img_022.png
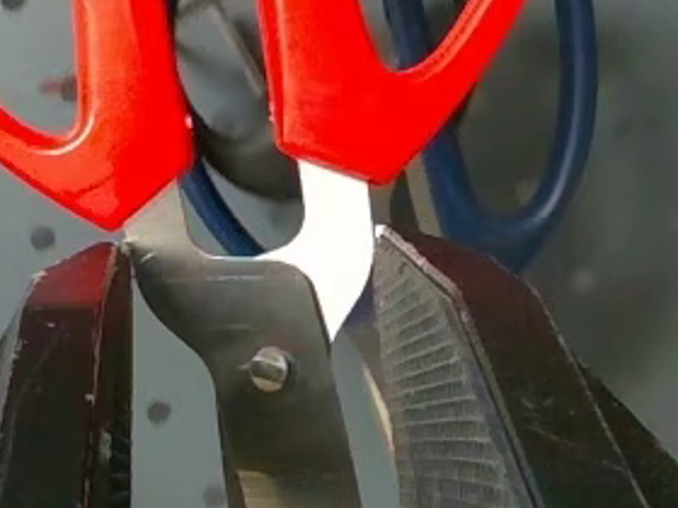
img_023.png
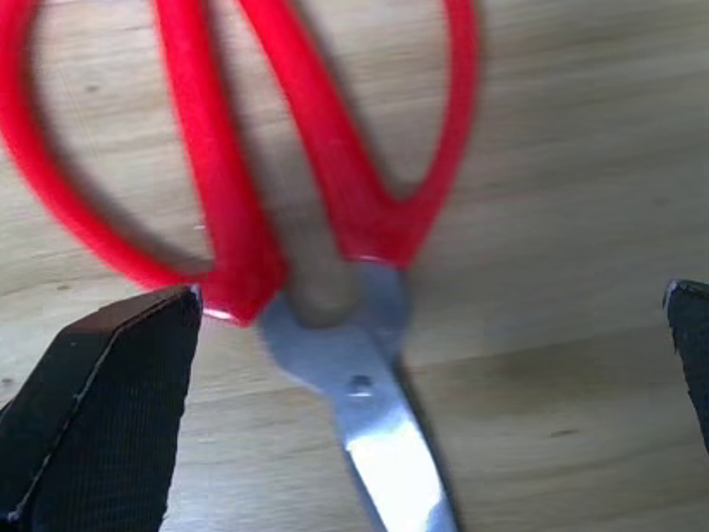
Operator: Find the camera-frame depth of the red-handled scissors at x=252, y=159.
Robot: About 14.2 cm.
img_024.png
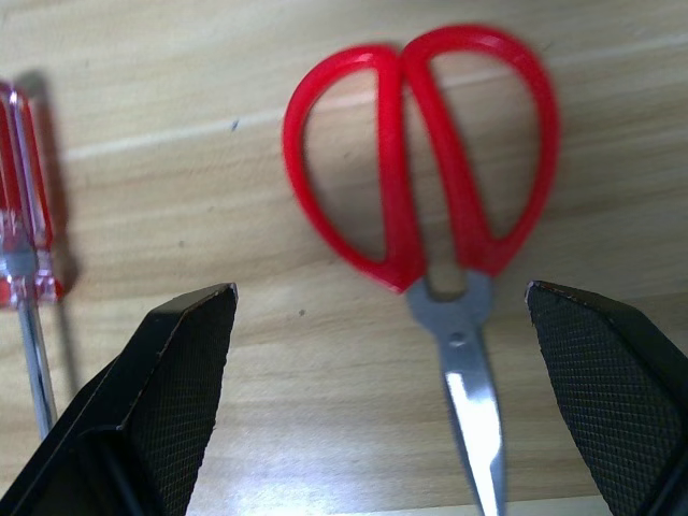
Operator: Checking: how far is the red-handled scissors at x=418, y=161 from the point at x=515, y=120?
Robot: About 3.6 cm.
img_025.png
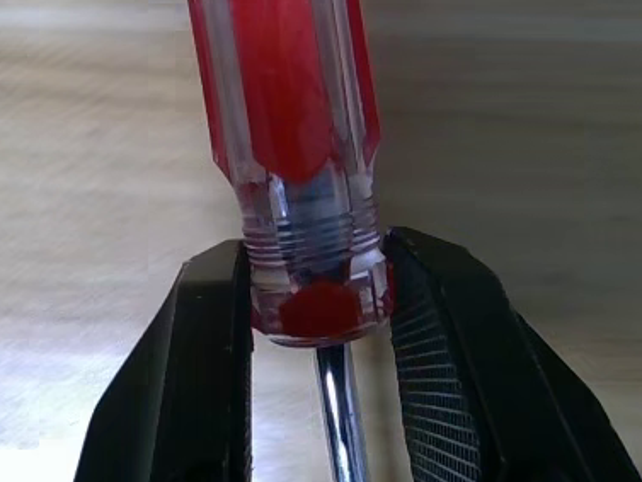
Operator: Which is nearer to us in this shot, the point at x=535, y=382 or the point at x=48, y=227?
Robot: The point at x=535, y=382.
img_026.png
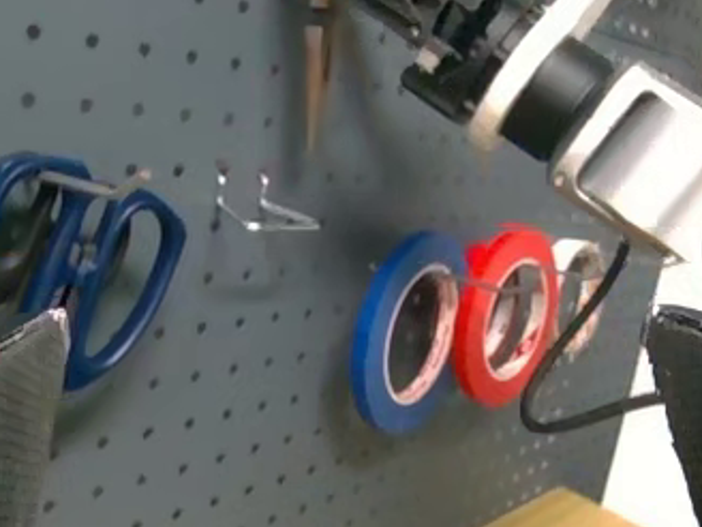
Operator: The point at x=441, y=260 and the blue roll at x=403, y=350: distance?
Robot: About 6.1 cm.
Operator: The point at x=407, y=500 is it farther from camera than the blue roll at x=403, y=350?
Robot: Yes.
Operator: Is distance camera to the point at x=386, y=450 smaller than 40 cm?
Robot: No.
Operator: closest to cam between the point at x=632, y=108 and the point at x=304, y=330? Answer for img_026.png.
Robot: The point at x=632, y=108.
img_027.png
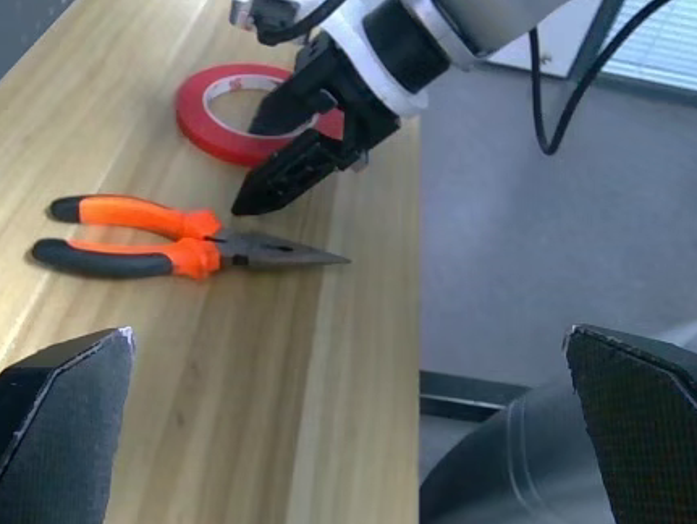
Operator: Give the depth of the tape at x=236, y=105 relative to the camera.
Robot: About 45.5 cm.
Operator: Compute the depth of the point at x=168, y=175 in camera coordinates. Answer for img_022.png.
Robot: About 10.2 cm.
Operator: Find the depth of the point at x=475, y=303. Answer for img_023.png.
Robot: About 13.8 cm.
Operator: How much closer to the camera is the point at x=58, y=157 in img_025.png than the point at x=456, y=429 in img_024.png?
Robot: 2.4 cm.
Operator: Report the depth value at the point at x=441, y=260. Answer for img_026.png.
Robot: About 47.9 cm.
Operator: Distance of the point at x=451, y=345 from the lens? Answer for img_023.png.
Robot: About 13.8 cm.
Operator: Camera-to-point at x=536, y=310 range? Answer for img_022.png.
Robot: About 8.4 cm.
